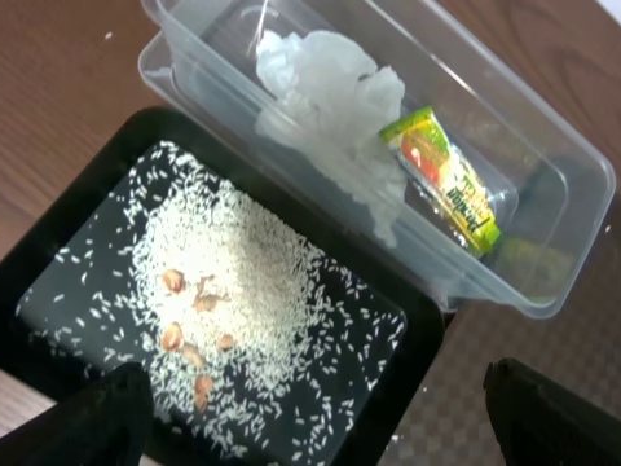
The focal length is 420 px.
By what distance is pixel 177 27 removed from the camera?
22.8 centimetres

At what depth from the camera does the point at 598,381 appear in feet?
1.29

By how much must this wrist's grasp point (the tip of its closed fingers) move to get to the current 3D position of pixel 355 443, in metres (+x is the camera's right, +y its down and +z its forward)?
(0.034, 0.127, 0.224)

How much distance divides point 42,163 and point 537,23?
1.602 feet

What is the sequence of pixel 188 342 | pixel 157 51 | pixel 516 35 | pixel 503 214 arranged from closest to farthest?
pixel 188 342, pixel 157 51, pixel 503 214, pixel 516 35

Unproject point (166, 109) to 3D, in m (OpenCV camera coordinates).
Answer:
(-0.101, -0.087, 0.296)

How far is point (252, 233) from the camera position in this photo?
0.32 metres

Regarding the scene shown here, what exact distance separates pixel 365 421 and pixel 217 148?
0.24m

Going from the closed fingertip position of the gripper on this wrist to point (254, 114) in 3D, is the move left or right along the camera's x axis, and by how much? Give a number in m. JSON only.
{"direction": "left", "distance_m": 0.036}

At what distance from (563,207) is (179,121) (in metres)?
0.30

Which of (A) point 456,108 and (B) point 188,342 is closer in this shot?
(B) point 188,342

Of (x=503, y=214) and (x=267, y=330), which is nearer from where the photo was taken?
(x=267, y=330)

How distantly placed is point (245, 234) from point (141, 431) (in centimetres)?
23.7

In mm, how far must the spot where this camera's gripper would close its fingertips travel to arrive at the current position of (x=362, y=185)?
187

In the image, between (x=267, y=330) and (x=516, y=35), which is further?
(x=516, y=35)

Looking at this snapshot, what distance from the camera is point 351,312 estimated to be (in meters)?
0.34

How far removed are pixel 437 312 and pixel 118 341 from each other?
24.0 centimetres

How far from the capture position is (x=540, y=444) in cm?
7.4

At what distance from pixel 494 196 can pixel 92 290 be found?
339 mm

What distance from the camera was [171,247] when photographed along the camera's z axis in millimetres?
306

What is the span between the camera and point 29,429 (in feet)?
0.20

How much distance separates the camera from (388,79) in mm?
342

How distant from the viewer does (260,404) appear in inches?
12.14

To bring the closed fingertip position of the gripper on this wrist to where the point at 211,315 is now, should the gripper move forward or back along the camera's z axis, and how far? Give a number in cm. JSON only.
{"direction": "forward", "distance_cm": 21.2}

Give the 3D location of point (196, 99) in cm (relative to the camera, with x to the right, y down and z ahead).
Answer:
(-8.6, -10.1, 31.6)

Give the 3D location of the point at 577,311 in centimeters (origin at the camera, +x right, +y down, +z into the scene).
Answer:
(25.8, 7.6, 39.9)

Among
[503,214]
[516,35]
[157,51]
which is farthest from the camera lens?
[516,35]
